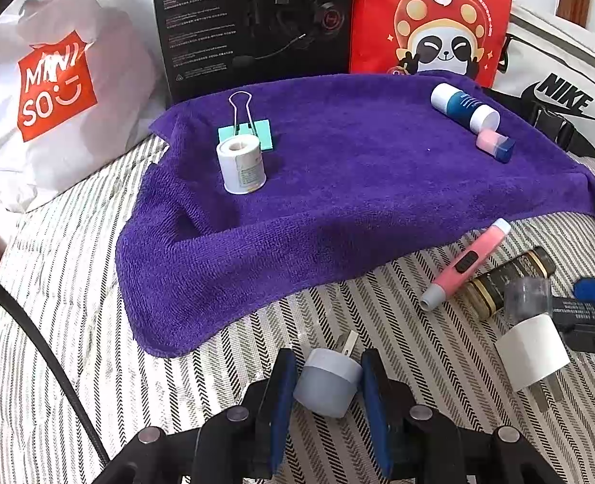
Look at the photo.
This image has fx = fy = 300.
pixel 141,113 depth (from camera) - 26.6 cm
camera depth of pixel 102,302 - 15.1 cm
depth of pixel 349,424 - 10.1 cm
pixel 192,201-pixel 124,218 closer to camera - Pixel 192,201
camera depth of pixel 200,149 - 20.9 cm
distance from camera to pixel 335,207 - 12.9 cm
